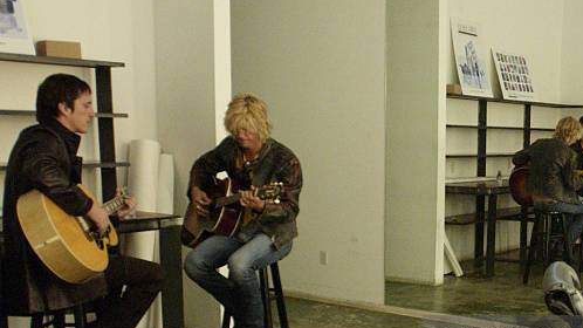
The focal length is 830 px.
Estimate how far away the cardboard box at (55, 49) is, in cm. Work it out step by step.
Edge pixels: (34, 48), (81, 50)
Real size ≈ 27.2 cm
Apparent size = √((81 - 34)² + (50 - 48)²) = 47 px
Distance from the camera = focal length · real size / apparent size = 830 · 27.2 / 47 = 480.3 cm
